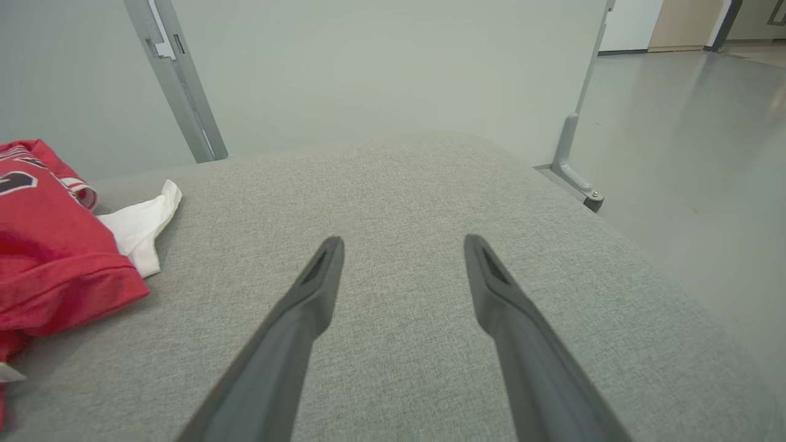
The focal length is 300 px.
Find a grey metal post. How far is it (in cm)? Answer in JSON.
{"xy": [154, 19], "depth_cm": 53.2}
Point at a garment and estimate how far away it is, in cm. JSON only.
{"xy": [69, 281], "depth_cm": 17.3}
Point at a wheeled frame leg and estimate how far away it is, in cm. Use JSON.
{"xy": [563, 169], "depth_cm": 97.9}
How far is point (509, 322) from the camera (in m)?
0.07
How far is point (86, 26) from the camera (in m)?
0.51
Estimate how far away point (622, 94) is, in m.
2.22
